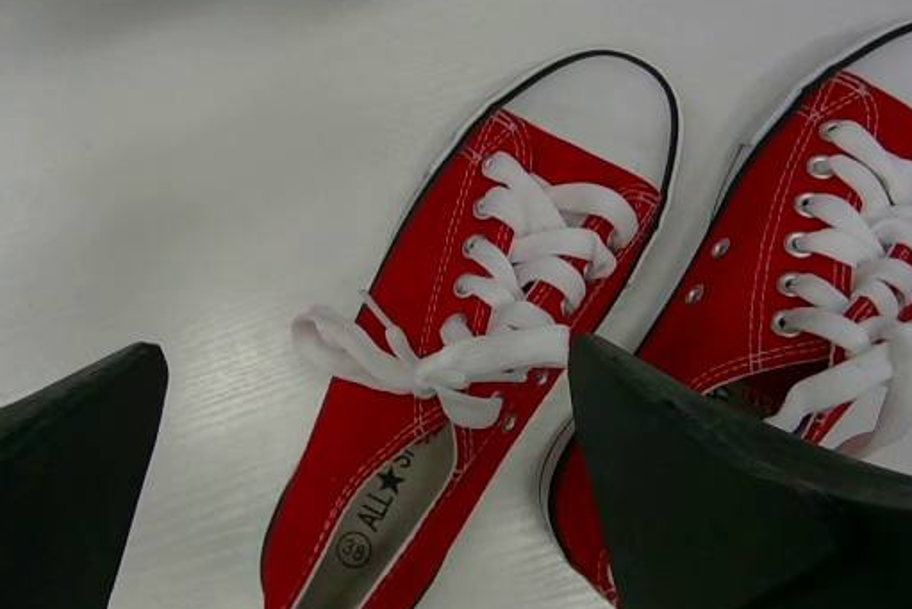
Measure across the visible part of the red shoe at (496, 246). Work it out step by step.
Physical span ~ 23.0 cm
Edge pixels: (266, 600), (622, 54)
Apparent span = sqrt((622 - 266)**2 + (600 - 54)**2) = 652 px
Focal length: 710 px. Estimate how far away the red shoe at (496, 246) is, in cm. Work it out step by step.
Depth = focal length * physical span / apparent span = 710 * 23.0 / 652 = 25.0 cm
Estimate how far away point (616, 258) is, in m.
0.25
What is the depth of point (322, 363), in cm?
25.8
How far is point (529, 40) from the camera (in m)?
0.31
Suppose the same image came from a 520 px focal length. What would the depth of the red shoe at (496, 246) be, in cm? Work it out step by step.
Depth = focal length * physical span / apparent span = 520 * 23.0 / 652 = 18.3 cm
